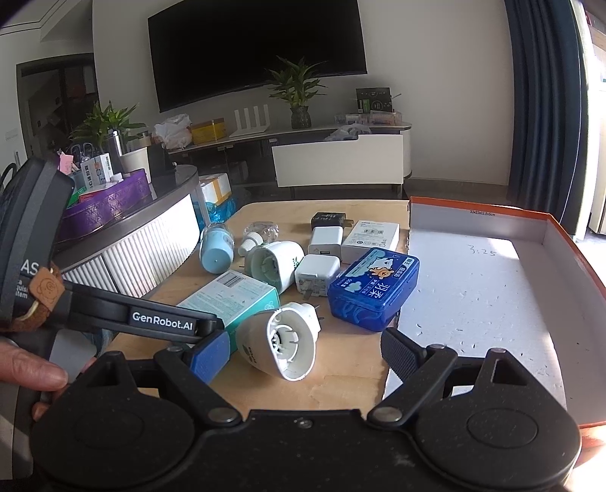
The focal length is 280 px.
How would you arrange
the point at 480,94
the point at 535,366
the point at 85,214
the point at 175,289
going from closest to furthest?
the point at 535,366 → the point at 175,289 → the point at 85,214 → the point at 480,94

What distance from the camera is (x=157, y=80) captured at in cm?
141.5

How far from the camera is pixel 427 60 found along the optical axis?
1.133m

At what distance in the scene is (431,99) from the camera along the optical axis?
1263 mm

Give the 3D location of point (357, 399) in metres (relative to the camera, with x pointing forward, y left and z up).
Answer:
(0.186, -0.038, -0.096)

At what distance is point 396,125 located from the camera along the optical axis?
1.185 metres

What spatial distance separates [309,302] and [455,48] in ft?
5.447

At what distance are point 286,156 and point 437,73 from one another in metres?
0.989

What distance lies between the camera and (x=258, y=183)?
1.478 m

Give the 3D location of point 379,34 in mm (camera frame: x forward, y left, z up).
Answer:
(1121, -408, 1267)

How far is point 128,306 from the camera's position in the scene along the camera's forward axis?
124mm

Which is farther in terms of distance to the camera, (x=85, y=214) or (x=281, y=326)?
(x=85, y=214)

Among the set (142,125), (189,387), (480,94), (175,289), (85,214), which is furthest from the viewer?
(480,94)

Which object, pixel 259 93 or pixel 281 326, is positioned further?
pixel 259 93

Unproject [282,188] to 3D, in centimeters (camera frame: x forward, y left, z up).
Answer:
(175.5, 14.2, 49.3)

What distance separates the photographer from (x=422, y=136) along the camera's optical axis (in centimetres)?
140.7

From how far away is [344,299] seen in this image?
0.802 feet

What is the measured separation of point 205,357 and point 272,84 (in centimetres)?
170.5

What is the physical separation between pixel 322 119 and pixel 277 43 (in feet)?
1.756

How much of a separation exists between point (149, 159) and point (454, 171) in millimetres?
1581

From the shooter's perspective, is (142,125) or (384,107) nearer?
(142,125)

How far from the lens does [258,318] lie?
0.190m

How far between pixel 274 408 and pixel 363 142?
1.158m
